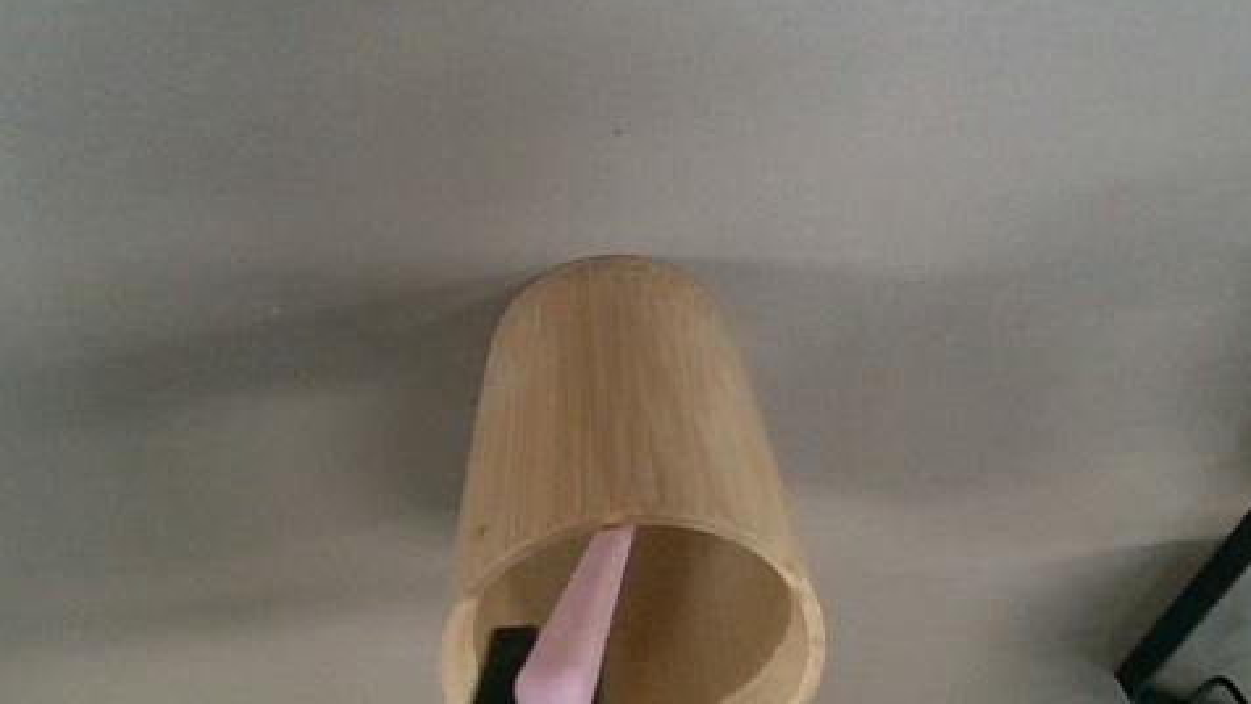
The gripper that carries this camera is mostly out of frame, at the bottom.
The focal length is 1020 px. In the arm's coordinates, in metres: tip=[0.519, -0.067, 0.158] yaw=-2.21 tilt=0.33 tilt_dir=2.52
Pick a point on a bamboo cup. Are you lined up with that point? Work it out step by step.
Bamboo cup: at (618, 416)
Spot straight below the gripper: (559, 483)
Error right in the picture ≈ 0.013 m
Error up in the picture ≈ 0.003 m
Picture right, in the arm's axes = (cos(yaw), sin(yaw)) = (cos(-2.21), sin(-2.21)) = (-0.597, -0.803)
Picture up, in the arm's axes = (-sin(yaw), cos(yaw)) = (0.803, -0.597)
Move = error right · picture right + error up · picture up = 0.013 · (-0.597, -0.803) + 0.003 · (0.803, -0.597) = (-0.005, -0.012) m
Target = tip + move = (0.519, -0.067) + (-0.005, -0.012) = (0.514, -0.079) m
Length of the move = √((-0.005)² + (-0.012)²) = 0.013 m
Lined up (within 0.02 m)? 0.013 < 0.02, so yes
